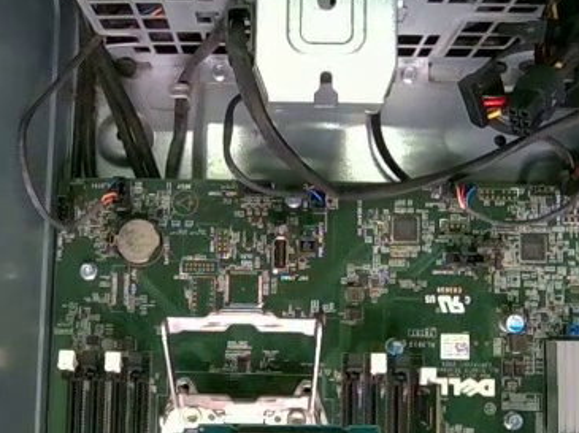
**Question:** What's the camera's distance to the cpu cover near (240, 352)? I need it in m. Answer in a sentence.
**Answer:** I'd say 0.282 meters.

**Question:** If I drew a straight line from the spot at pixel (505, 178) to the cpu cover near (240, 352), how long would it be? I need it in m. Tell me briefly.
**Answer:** Estimated: 0.151 meters.

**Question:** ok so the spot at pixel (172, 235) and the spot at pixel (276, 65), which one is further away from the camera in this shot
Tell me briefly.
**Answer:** The spot at pixel (172, 235), by depth.

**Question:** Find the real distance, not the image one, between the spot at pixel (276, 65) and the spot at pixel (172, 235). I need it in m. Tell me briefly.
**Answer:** 0.106 meters

